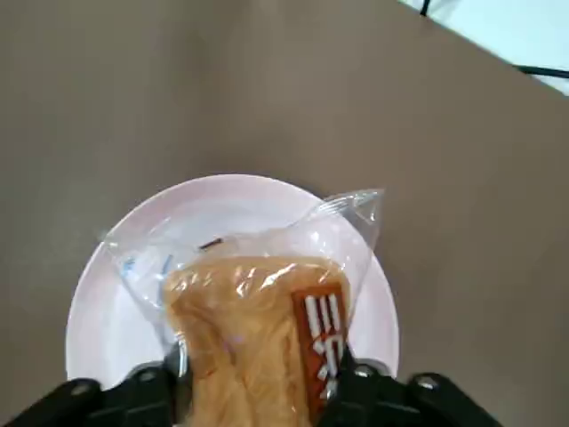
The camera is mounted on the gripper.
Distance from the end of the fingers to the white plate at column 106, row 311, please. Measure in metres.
The Euclidean distance from the gripper fingertips to the white plate at column 106, row 311 is 0.110 metres.
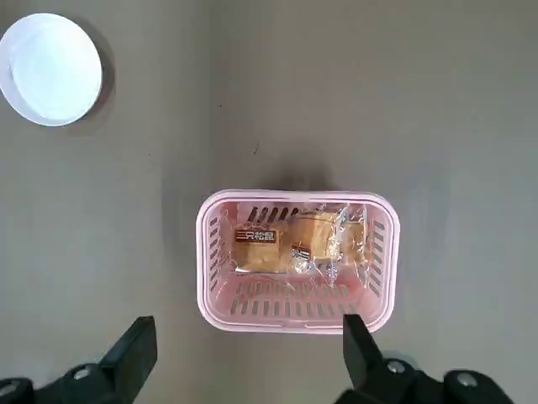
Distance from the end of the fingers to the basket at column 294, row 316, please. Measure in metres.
The Euclidean distance from the gripper fingertips to the basket at column 294, row 316 is 0.356 metres.
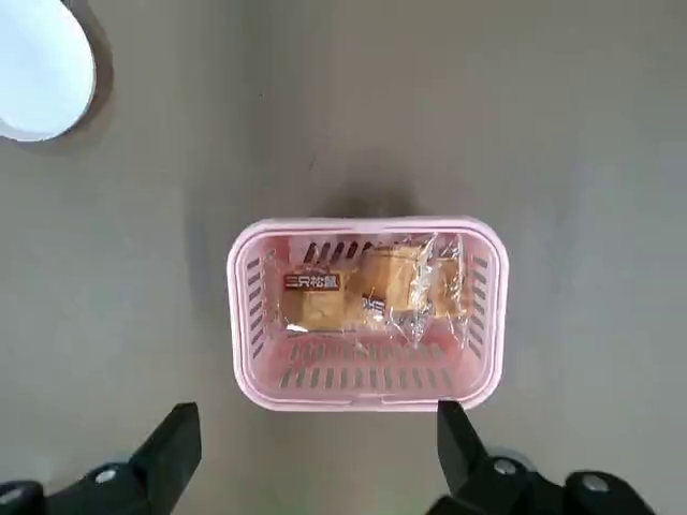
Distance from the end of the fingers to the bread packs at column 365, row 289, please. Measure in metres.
The Euclidean distance from the gripper fingertips to the bread packs at column 365, row 289 is 0.320 metres.
